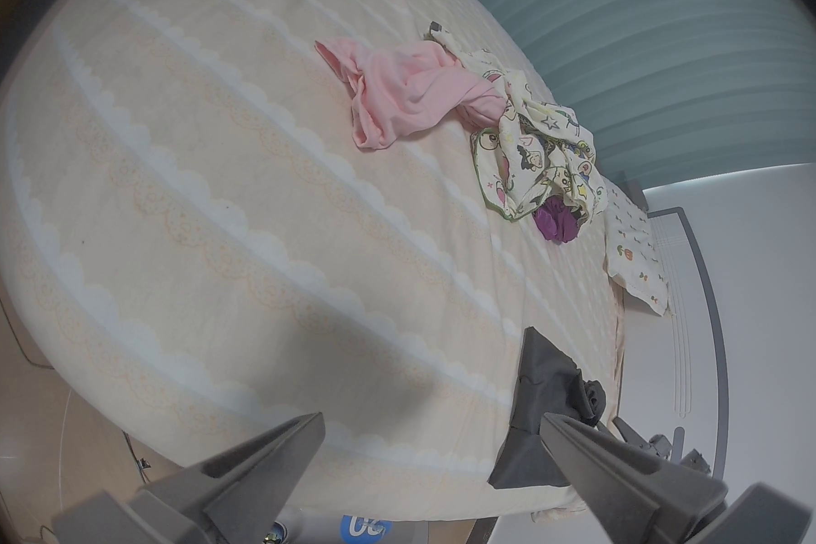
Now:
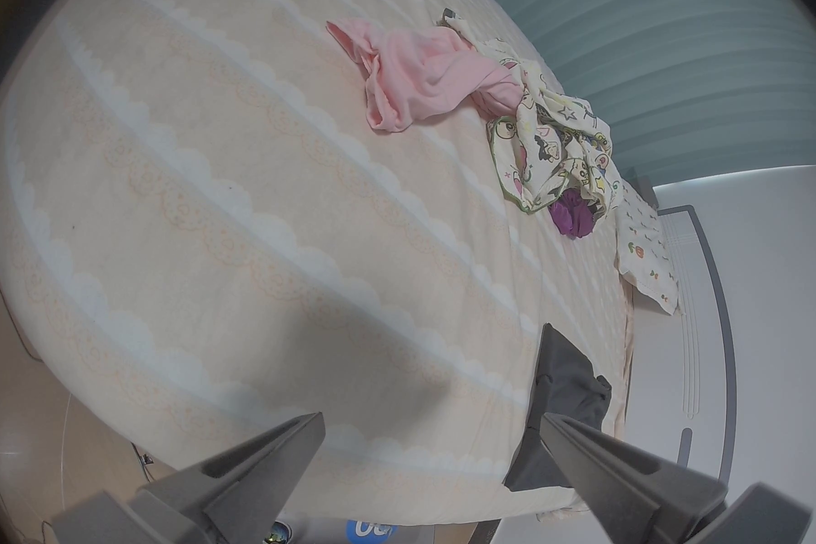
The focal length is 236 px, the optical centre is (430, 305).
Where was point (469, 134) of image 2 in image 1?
[452, 147]
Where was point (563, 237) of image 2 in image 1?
[548, 243]
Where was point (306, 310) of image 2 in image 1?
[297, 318]
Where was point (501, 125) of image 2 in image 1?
[484, 137]
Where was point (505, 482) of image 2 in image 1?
[490, 480]
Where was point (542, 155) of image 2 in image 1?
[525, 165]
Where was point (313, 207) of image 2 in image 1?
[303, 223]
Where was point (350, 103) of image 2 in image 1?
[337, 122]
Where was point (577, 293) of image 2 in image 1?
[562, 297]
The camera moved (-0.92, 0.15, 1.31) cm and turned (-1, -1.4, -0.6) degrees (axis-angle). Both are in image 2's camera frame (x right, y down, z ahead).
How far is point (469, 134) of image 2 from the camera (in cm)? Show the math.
Match in image 1: (452, 147)
Lens distortion: too large to triangulate
Estimated depth: about 21.0 cm
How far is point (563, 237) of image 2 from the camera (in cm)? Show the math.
Match in image 1: (548, 243)
Lens distortion: too large to triangulate
Estimated depth: about 35.7 cm
